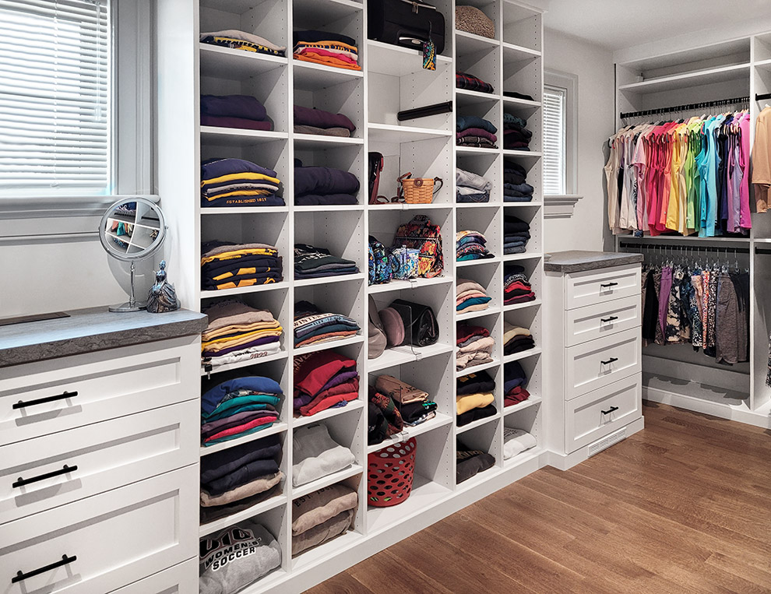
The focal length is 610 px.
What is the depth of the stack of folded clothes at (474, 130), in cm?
290.4
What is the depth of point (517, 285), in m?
3.189
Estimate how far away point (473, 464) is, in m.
3.014
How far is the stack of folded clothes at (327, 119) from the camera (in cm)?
229.7
